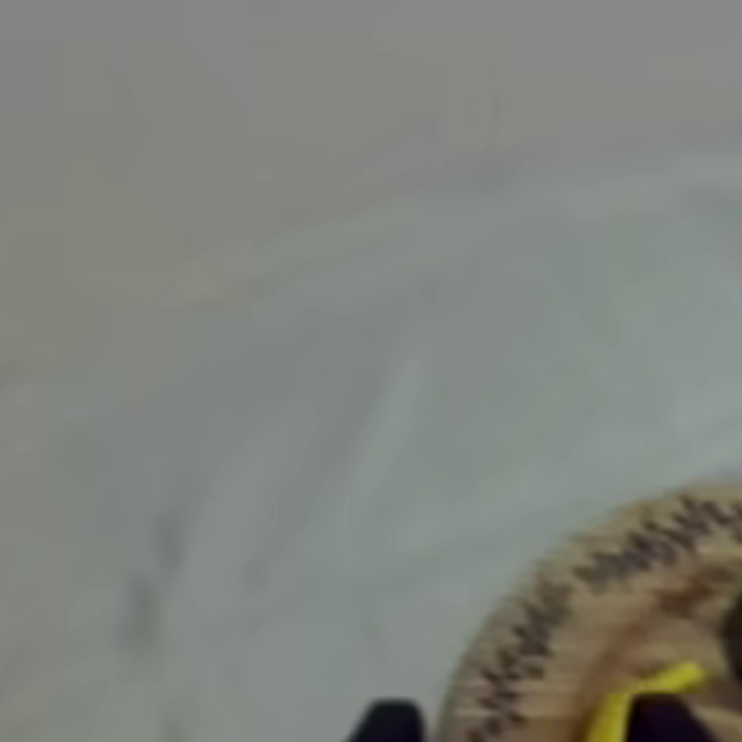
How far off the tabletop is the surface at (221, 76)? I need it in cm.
12.7 cm

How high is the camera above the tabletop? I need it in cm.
49.1 cm

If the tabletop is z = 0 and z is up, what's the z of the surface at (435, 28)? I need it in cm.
12.5 cm

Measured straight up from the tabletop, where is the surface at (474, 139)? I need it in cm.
3.7 cm

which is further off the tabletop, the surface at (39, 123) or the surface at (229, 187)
the surface at (39, 123)

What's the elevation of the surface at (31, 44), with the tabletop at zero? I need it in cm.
17.7 cm

